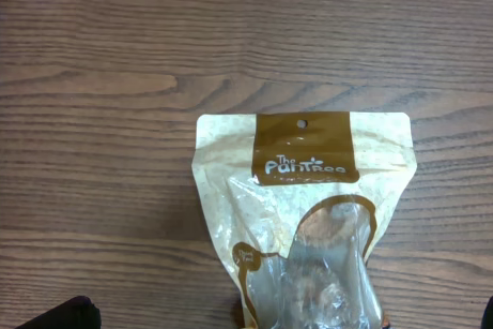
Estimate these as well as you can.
Operator: What is the depth gap between the gripper fingertips and the brown snack pouch, along the approach direction only?
[A] 138 mm
[B] 87 mm
Robot: A
Operator: For the brown snack pouch, what's the left/right correction for the gripper?
Robot: 15 mm right
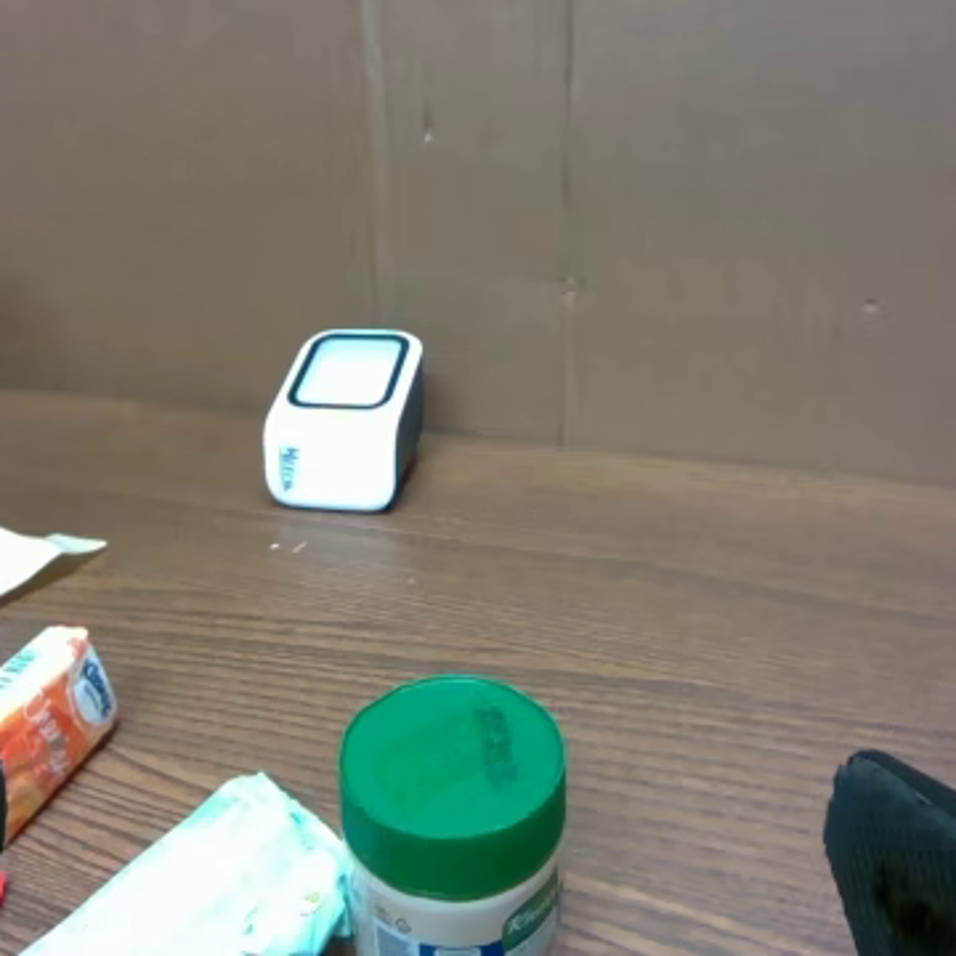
Operator: What is the depth gap between the gripper fingertips and the pale green crinkled plastic packet at pixel 229,888, along the approach direction only?
[A] 118 mm
[B] 435 mm
[C] 226 mm
Robot: A
Operator: For the pale green crinkled plastic packet at pixel 229,888, what's the left/right correction for the gripper?
[A] 60 mm right
[B] 60 mm left
Robot: B
